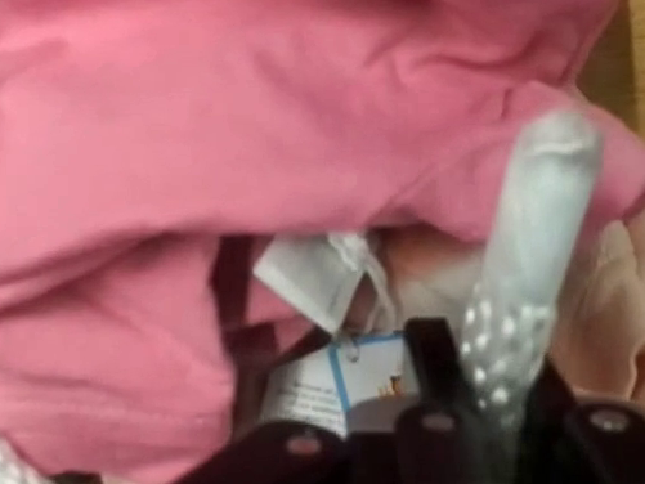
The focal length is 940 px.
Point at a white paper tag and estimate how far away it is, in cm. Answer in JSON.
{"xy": [303, 268], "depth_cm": 16.1}
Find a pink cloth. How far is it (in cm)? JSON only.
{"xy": [258, 62], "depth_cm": 16.7}
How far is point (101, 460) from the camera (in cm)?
18.3
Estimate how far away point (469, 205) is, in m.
0.154
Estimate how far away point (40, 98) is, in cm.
17.4
